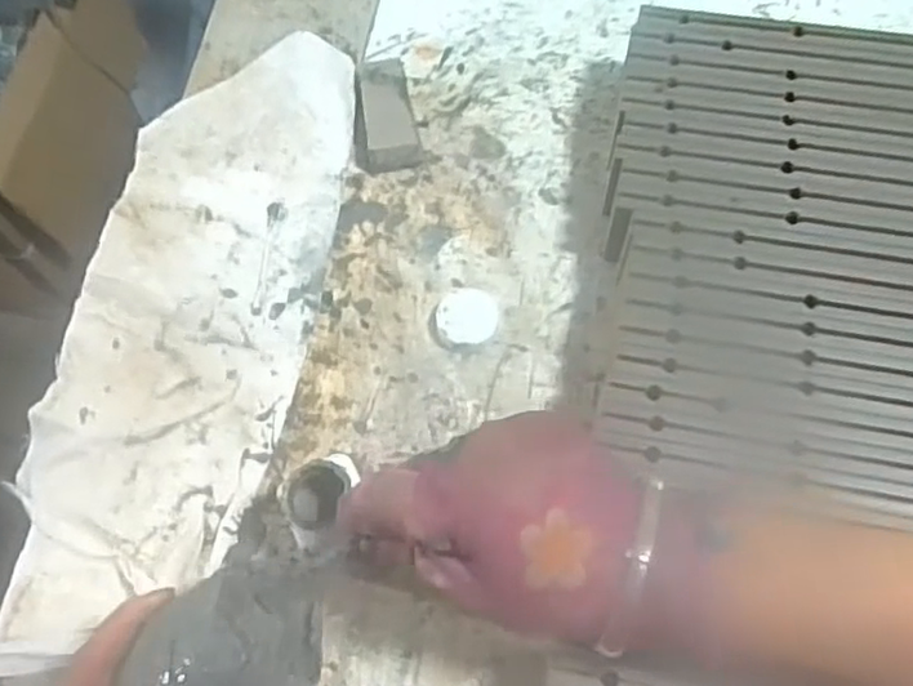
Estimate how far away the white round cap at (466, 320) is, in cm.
46.4
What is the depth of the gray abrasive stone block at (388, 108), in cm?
51.3
